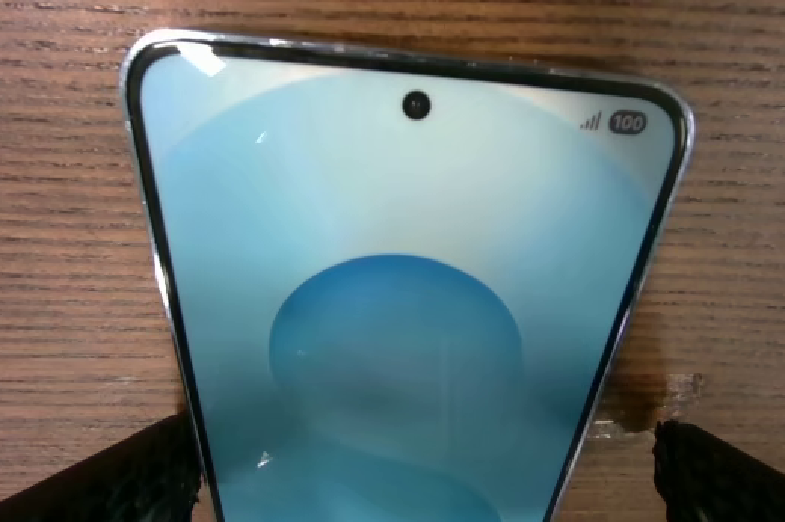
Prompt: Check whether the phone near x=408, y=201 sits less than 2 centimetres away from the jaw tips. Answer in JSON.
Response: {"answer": false}

